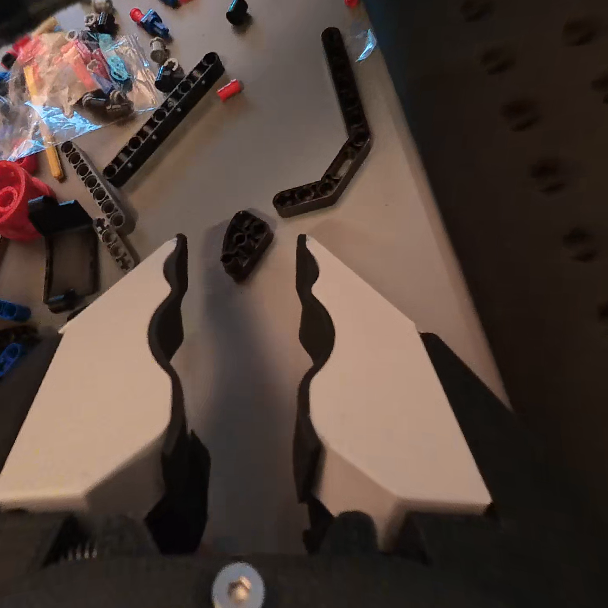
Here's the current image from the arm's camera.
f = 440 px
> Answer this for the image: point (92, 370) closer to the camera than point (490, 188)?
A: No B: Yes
B
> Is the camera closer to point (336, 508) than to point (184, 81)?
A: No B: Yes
B
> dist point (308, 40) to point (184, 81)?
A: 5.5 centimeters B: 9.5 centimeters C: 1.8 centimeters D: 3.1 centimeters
A
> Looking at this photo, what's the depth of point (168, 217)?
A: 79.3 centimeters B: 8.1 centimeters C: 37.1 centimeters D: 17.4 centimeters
D
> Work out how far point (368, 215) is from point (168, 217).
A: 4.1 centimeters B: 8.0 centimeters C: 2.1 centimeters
B
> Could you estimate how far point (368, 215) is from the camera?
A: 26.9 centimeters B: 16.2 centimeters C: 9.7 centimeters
B
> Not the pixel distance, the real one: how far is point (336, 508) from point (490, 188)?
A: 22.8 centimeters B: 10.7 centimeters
B
